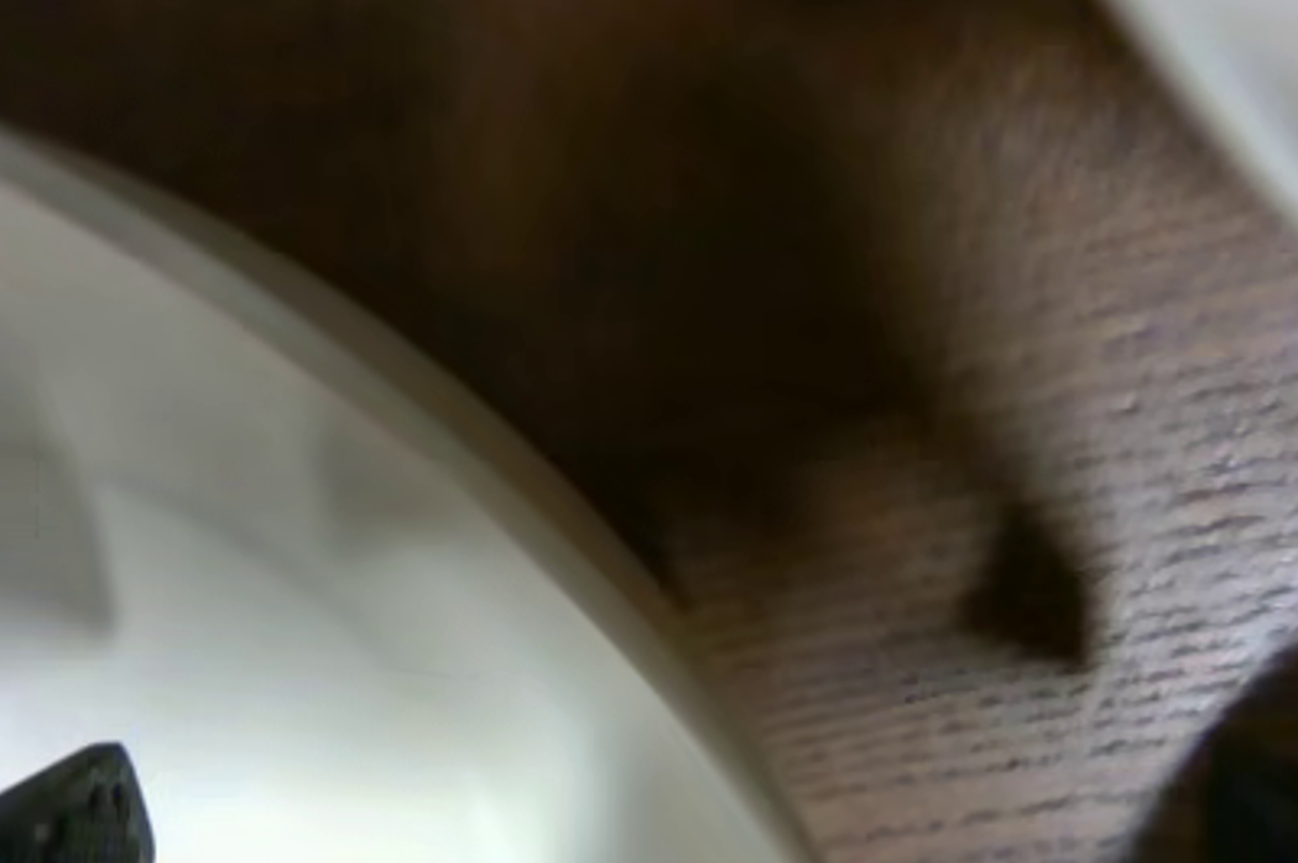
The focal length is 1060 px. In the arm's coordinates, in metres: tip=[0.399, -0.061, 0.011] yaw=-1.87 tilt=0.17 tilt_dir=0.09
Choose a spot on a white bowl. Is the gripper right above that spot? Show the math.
White bowl: at (63, 498)
Where the gripper would land: (660, 694)
Gap right in the image ~ -0.063 m
Gap up in the image ~ 0.021 m
Image right, in the arm's axes = (cos(yaw), sin(yaw)) = (cos(-1.87), sin(-1.87)) = (-0.295, -0.956)
Image up, in the arm's axes = (-sin(yaw), cos(yaw)) = (0.956, -0.295)
Move = gap right * image right + gap up * image up = -0.063 * (-0.295, -0.956) + 0.021 * (0.956, -0.295) = (0.039, 0.054) m
Goal = tip + move = (0.399, -0.061) + (0.039, 0.054) = (0.438, -0.007) m
Length of the move = sqrt(0.039**2 + 0.054**2) = 0.067 m
Lined up (within 0.02 m)? 0.067 >= 0.02, so no
